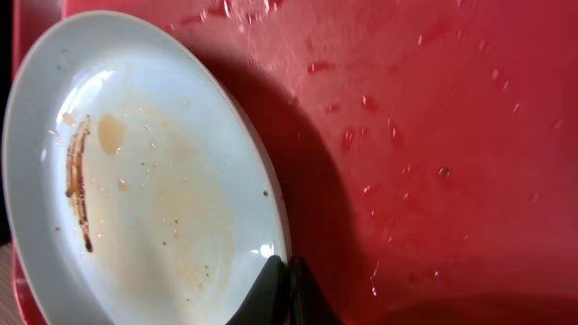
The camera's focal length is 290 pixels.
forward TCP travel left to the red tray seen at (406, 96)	1 inch
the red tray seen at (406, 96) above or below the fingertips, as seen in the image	above
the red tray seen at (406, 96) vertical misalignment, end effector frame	up 2 inches
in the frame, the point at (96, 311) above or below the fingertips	below
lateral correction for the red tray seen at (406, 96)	right
